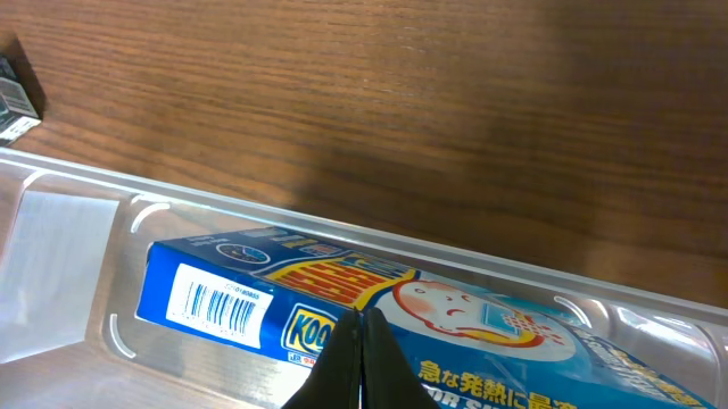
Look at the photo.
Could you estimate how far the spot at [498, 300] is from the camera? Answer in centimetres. Relative to the camera, the spot at [498, 300] sits at a depth of 17.4 centimetres.
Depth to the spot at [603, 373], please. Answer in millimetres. The spot at [603, 373] has a depth from the camera of 111 millimetres.
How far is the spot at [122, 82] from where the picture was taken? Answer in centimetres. The camera sees the spot at [122, 82] at a depth of 25.2 centimetres.
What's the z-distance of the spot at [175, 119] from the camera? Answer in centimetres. The spot at [175, 119] is at a depth of 24.2 centimetres.
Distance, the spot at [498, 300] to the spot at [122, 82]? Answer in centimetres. The spot at [122, 82] lies at a distance from the spot at [498, 300] of about 27.5 centimetres.
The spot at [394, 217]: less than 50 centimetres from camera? Yes.
